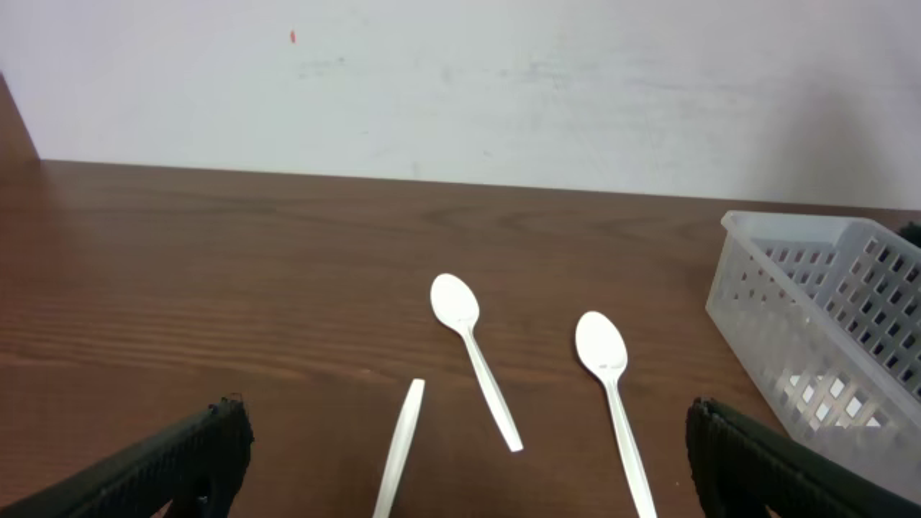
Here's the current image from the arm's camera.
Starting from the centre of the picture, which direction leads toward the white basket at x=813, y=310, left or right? right
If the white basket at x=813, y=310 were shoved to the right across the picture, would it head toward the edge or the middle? the edge
